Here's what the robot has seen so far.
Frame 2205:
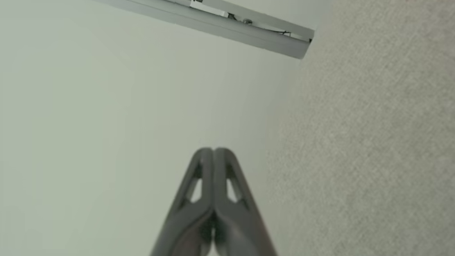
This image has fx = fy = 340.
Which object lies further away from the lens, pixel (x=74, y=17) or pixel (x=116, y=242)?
pixel (x=116, y=242)

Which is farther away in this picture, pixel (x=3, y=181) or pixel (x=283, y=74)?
pixel (x=3, y=181)

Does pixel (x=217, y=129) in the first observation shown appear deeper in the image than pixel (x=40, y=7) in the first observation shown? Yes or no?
yes

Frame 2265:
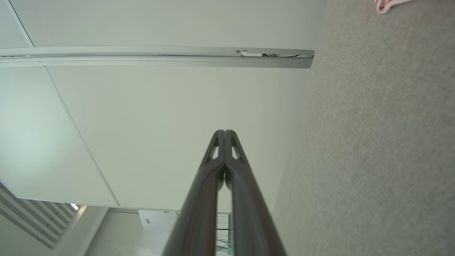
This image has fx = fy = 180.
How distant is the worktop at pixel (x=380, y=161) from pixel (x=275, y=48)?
0.540 m

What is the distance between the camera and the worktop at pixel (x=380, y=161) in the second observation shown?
0.167 m

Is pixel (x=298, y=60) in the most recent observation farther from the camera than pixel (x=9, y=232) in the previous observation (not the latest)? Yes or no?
no

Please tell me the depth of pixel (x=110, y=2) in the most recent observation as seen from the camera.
0.556 m

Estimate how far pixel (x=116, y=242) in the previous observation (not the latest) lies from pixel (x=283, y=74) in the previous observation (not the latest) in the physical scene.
0.684 m

